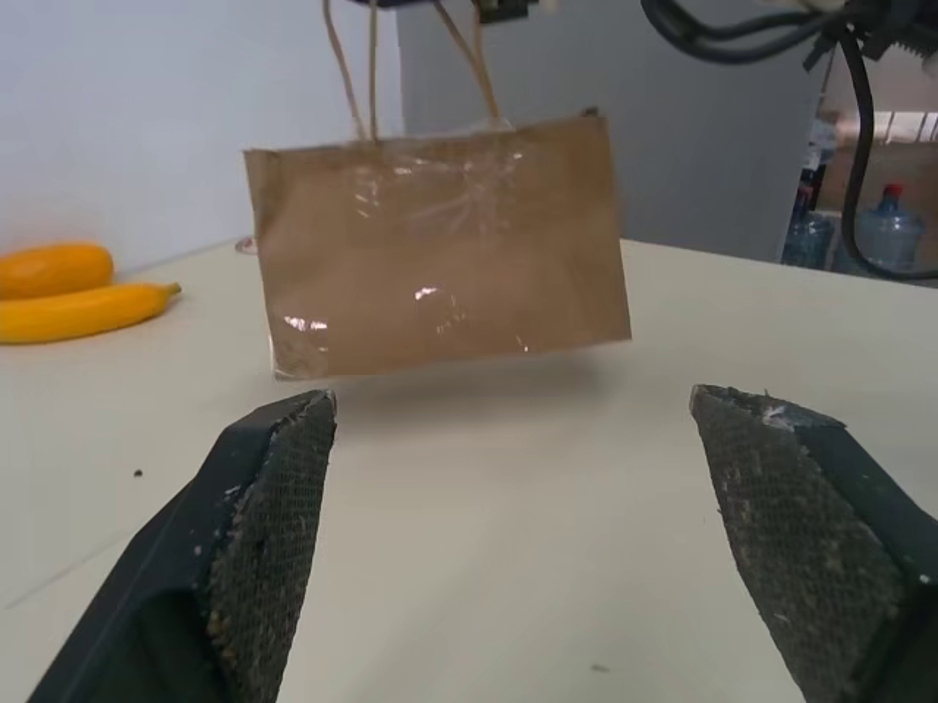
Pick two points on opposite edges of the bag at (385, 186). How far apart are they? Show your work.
Physical span ≈ 19.5 cm
Edge pixels: (254, 203), (610, 158)
Span in the image = √((610 − 254)² + (203 − 158)²) = 359 px
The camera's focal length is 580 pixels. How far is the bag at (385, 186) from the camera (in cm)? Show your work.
Distance = focal length × physical span ÷ span in the image = 580 × 19.5 ÷ 359 = 31.5 cm
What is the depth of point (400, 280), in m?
0.313
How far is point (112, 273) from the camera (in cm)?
59.2
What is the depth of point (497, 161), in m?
0.314
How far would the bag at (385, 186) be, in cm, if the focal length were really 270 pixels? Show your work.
Distance = focal length × physical span ÷ span in the image = 270 × 19.5 ÷ 359 = 14.7 cm
